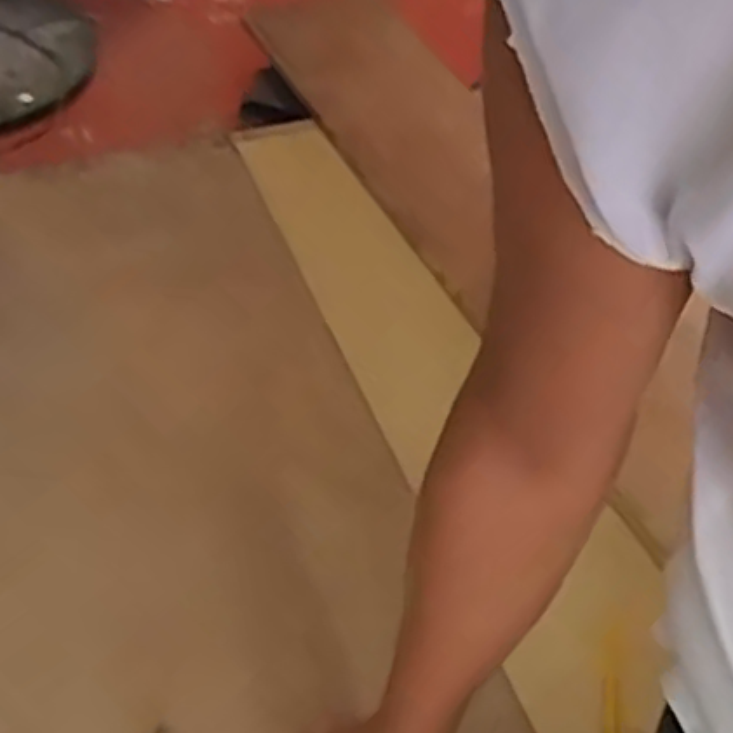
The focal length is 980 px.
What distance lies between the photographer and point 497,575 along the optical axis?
47.4 cm

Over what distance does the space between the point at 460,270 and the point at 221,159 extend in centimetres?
41.0

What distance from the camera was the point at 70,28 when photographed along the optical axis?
1.621 meters

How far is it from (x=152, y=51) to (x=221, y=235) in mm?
493

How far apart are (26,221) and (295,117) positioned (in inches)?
14.03

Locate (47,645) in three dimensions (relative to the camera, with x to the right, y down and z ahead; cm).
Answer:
(-27.2, 23.9, 86.5)

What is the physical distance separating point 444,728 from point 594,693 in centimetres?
25.3

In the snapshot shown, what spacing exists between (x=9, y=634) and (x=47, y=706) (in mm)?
86

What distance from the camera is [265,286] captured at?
131.0 centimetres

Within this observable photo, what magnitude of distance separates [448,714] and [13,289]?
0.752m

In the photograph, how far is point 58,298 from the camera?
44.42 inches

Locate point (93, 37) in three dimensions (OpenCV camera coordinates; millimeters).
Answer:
(-454, -551, 1674)

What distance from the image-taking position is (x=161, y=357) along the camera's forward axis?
121.5 centimetres

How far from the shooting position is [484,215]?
1083 millimetres

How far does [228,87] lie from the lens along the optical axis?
168.2cm

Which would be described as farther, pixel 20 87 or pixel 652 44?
pixel 20 87

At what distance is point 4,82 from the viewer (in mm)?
1409

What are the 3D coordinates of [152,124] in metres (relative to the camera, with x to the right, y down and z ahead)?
(-0.321, -0.367, 1.508)

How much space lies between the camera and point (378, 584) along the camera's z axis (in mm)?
875
